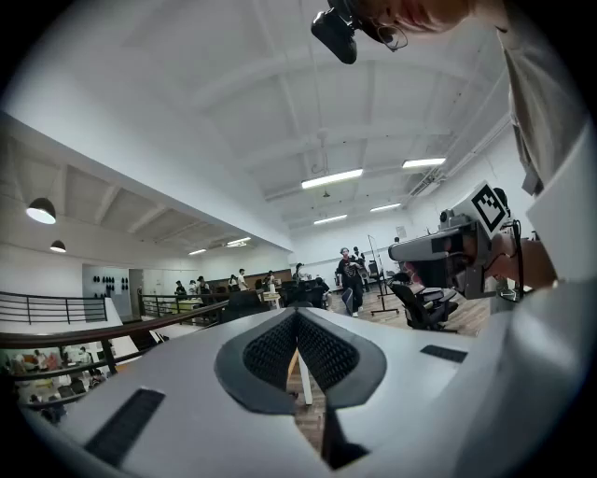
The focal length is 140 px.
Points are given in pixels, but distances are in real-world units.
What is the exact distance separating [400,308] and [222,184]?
13.635 ft

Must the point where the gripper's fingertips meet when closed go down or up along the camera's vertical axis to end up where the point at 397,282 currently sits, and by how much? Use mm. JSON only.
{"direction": "down", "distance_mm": 465}

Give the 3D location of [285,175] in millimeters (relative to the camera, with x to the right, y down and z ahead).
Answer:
(-274, -1563, 3308)

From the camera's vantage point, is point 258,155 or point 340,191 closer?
point 258,155

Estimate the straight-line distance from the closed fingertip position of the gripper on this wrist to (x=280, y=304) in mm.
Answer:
3521

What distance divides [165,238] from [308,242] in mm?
5791

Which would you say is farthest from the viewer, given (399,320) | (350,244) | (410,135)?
(350,244)

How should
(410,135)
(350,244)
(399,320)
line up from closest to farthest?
(399,320), (410,135), (350,244)

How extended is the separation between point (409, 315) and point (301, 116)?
328.9 cm

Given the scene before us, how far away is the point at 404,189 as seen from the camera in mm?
4457

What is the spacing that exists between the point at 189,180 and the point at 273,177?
220.7 cm

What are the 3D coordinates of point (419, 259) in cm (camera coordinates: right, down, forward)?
(15.1, 2.5, 14.1)

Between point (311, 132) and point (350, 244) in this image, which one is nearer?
point (311, 132)

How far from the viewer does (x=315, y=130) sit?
7.396 feet

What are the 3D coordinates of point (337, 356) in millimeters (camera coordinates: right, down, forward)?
(21, 62, 60)

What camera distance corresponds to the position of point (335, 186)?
153.20 inches

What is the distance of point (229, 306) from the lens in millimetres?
1325

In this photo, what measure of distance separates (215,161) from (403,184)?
5.589 m

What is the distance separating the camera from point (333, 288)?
5.281m

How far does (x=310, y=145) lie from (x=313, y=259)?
4085 millimetres

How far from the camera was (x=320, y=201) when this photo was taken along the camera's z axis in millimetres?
4625

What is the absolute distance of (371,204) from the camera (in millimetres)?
5029

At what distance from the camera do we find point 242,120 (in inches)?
73.93

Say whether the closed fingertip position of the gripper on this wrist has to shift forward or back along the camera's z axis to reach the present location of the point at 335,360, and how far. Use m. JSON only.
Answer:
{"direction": "back", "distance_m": 0.050}

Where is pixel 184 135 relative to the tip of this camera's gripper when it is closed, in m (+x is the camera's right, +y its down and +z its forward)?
(-1.459, -1.383, 1.161)

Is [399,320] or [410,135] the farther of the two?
[410,135]

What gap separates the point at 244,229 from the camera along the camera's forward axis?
98.71 inches
